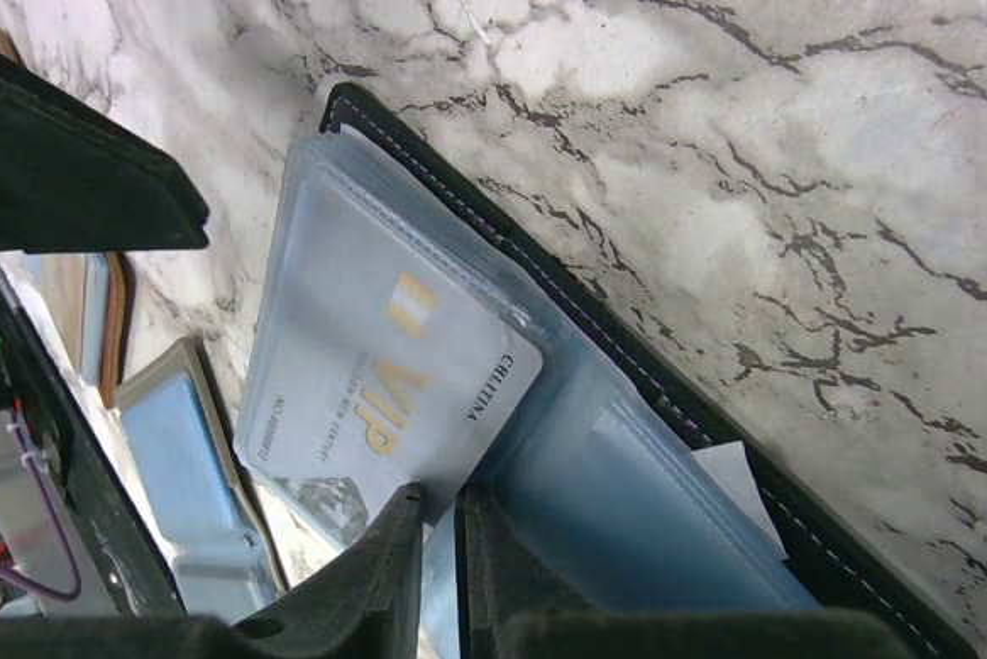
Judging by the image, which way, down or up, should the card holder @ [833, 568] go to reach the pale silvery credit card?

up

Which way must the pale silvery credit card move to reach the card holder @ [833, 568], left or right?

right

